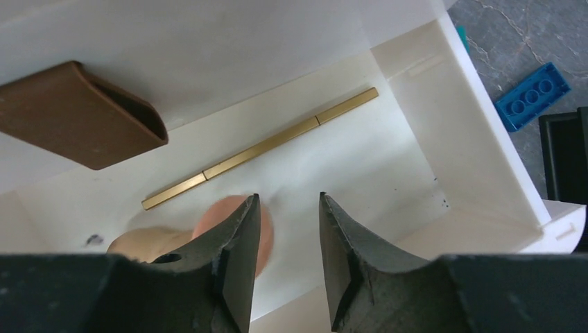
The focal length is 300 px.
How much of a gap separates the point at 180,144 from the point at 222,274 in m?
0.13

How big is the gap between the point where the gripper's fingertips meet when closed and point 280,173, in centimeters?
3.6

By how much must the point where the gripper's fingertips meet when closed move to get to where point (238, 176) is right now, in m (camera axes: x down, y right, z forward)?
(-0.011, -0.031, 0.031)

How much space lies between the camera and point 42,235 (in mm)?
173

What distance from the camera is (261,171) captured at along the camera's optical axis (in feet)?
0.59

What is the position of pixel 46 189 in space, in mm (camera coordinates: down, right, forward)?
(13, -144, 174)

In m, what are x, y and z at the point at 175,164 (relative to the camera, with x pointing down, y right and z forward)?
(-0.002, -0.069, 0.178)

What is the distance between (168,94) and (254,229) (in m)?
0.06

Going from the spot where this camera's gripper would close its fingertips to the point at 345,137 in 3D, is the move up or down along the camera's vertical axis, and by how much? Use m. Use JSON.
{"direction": "up", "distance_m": 0.035}

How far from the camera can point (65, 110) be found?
0.06 meters

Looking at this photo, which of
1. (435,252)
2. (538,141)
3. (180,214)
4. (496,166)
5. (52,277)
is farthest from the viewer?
(538,141)

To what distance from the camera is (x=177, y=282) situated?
0.04 metres

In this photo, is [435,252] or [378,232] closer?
[435,252]

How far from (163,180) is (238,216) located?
0.09 meters

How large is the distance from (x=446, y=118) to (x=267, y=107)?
0.10 meters

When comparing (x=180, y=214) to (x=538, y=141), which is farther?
(x=538, y=141)

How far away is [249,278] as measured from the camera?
10.8 centimetres

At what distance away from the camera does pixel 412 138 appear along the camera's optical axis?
18.6 centimetres

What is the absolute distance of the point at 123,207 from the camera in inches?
6.96

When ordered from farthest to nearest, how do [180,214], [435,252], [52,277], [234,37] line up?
[180,214] → [435,252] → [234,37] → [52,277]

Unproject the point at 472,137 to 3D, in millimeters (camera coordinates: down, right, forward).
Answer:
(-14, 82, 136)

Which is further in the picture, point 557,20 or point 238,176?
point 557,20

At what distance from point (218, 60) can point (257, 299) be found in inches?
6.19

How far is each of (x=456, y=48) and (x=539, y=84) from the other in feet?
0.70

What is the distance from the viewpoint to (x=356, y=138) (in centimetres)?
18.4

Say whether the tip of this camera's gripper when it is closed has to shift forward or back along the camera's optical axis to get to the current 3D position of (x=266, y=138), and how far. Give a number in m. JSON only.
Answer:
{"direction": "forward", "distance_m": 0.031}

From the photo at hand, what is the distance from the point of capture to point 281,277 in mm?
185
